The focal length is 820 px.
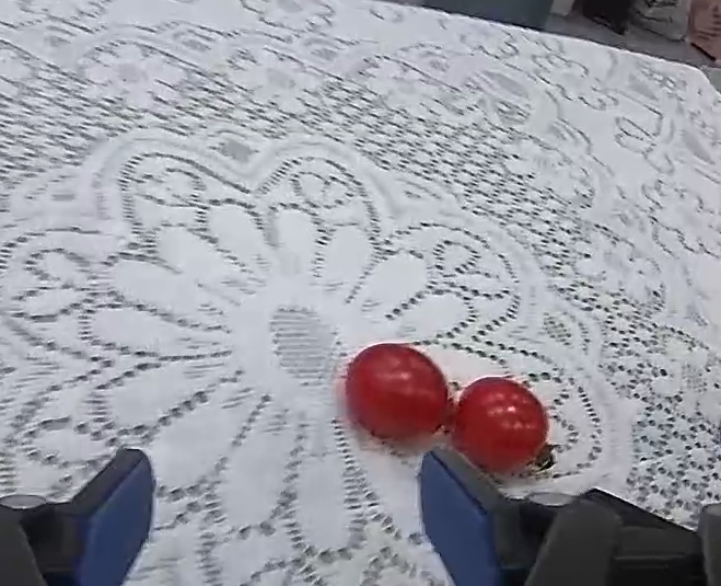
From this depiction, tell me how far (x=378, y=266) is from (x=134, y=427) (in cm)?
12.8

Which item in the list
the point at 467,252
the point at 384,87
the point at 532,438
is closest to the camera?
the point at 532,438

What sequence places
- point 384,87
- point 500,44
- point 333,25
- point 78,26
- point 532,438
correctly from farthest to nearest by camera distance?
1. point 500,44
2. point 333,25
3. point 384,87
4. point 78,26
5. point 532,438

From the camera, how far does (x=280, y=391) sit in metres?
0.27

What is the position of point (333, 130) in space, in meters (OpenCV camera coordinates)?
(-0.013, -0.078, 0.392)

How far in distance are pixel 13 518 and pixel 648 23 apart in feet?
7.20

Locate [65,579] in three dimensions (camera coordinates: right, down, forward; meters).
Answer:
(-0.035, 0.035, 0.090)

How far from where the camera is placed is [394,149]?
39.8cm

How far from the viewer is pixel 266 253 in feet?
1.02

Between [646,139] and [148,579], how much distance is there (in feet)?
1.40

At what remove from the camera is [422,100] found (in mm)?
445

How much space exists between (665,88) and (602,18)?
58.03 inches

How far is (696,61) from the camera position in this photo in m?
1.98

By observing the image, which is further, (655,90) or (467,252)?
(655,90)

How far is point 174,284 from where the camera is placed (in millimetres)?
287

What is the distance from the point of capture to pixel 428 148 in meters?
0.41

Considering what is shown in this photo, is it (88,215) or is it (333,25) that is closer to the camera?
(88,215)

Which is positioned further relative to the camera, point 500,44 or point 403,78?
point 500,44

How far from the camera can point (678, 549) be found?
92mm

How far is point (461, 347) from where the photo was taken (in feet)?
1.02

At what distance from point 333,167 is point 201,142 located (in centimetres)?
6.1

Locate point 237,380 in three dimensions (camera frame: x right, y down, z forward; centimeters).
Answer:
(-4.0, 2.9, 26.5)

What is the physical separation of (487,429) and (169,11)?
0.990ft
